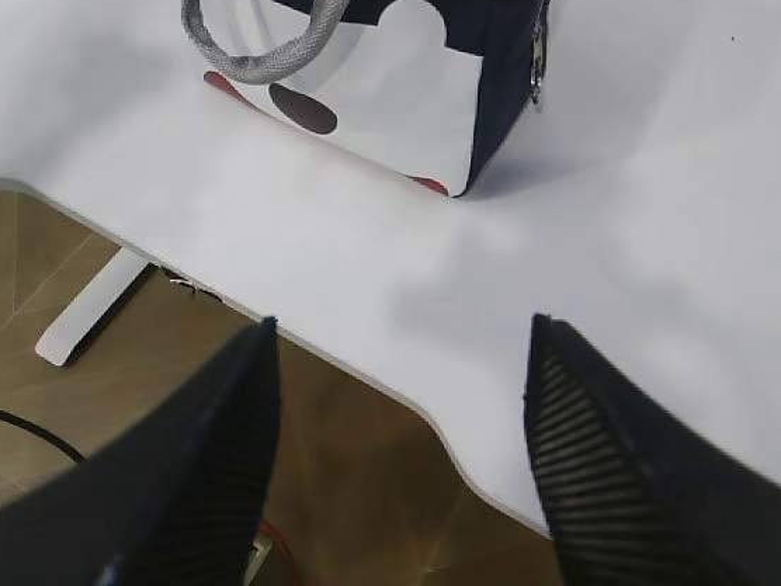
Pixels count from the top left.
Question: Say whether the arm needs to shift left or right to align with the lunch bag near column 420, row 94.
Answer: Right

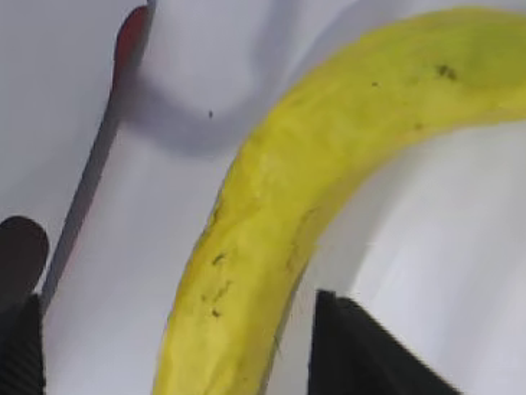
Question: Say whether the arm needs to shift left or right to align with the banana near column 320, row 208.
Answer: Right

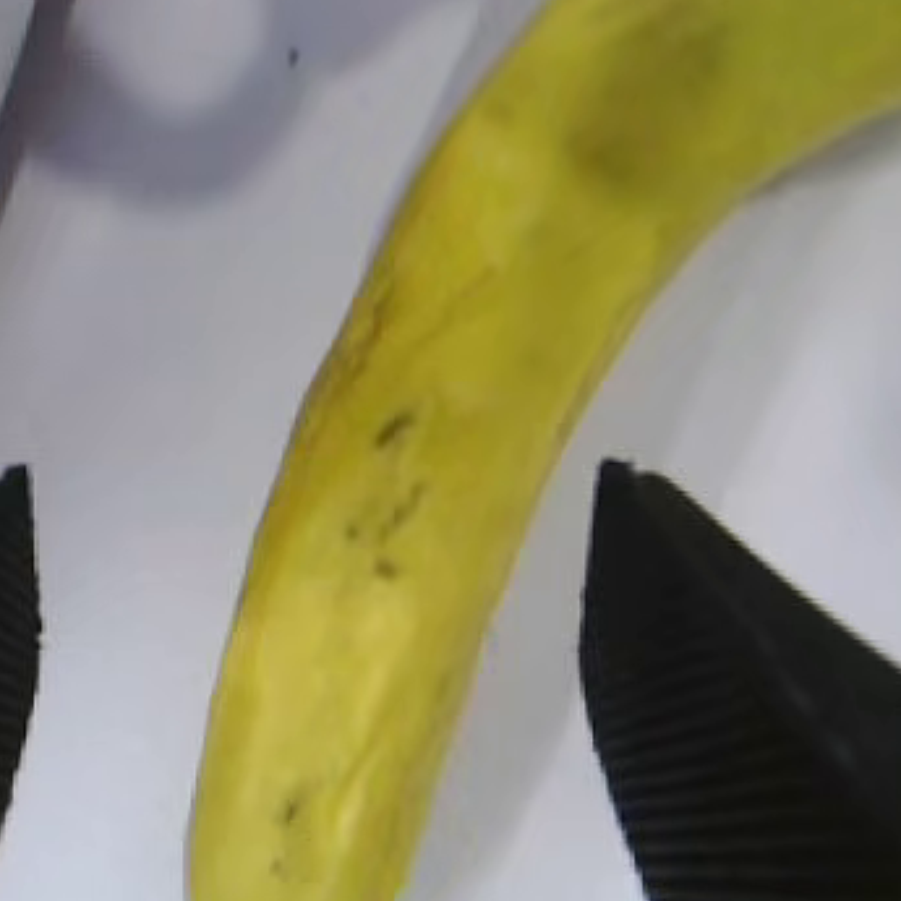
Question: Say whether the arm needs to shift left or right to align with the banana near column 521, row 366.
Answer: Right

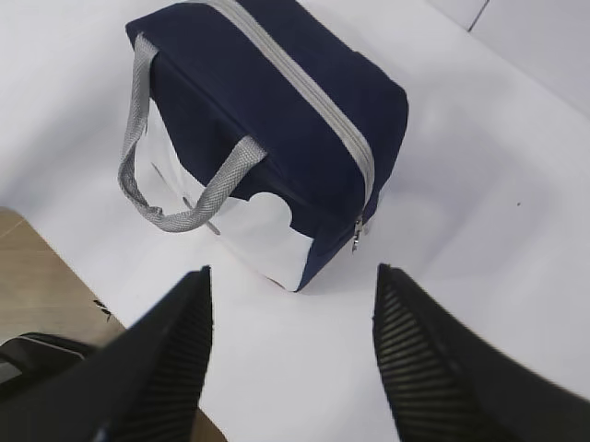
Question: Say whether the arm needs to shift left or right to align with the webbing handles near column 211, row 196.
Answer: Left

